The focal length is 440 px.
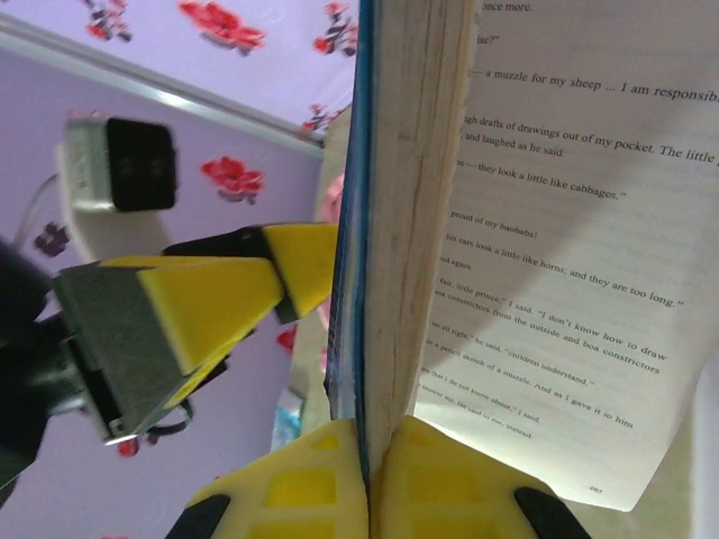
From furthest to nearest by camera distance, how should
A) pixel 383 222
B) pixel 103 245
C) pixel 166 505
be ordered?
pixel 166 505
pixel 103 245
pixel 383 222

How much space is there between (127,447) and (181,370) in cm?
70.7

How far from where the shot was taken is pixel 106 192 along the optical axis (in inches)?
7.56

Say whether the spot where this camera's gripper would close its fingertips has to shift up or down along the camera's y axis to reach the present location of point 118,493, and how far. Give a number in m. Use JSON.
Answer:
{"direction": "down", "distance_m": 0.321}

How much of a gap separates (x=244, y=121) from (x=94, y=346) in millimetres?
770

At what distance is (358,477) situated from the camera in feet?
0.22

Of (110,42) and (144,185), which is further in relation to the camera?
(110,42)

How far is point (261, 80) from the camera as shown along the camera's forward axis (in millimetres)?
736

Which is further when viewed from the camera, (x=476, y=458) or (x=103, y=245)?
(x=103, y=245)

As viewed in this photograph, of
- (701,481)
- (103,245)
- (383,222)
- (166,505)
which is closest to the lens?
(383,222)

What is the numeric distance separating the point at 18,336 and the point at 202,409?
0.62 meters

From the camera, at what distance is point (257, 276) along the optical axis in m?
0.16

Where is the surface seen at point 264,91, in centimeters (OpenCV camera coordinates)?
(-17.3, -31.6, 76.9)

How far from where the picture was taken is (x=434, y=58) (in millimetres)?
62

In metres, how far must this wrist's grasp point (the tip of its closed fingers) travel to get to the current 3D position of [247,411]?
0.77

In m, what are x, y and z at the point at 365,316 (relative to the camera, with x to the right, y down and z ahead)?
(0.000, 0.007, 0.070)

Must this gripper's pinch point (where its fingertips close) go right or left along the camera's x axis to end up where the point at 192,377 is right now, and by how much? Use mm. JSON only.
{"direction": "left", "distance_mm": 56}

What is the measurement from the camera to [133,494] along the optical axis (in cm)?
70.2

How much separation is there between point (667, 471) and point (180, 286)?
0.934ft

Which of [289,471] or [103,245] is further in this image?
[103,245]

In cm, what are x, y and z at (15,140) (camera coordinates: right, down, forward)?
(-53.8, -20.0, 66.9)

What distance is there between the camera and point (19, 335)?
19.9 cm

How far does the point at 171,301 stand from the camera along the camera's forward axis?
13.4 centimetres

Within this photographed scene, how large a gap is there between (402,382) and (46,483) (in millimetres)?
804

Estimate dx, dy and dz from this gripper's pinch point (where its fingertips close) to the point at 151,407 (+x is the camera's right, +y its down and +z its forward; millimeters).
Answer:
(-70, 8, 48)

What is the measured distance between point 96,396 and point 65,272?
0.156 feet

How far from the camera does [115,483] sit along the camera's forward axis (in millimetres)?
691
